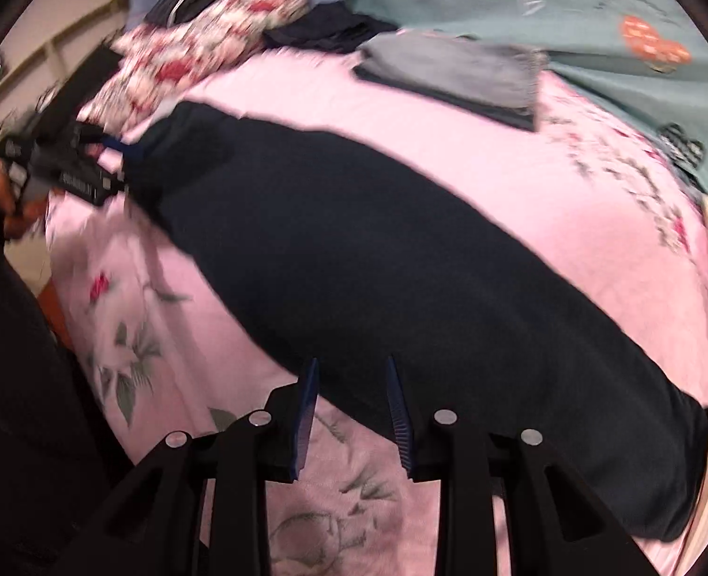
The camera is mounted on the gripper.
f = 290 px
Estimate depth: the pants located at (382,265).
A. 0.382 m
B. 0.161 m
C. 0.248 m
B
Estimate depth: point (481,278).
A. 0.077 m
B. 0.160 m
B
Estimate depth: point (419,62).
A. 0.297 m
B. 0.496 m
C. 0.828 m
A
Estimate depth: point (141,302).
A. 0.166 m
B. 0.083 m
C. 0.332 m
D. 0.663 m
A
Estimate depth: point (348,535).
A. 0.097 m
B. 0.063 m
A
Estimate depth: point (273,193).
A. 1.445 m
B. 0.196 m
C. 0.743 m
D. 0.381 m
B
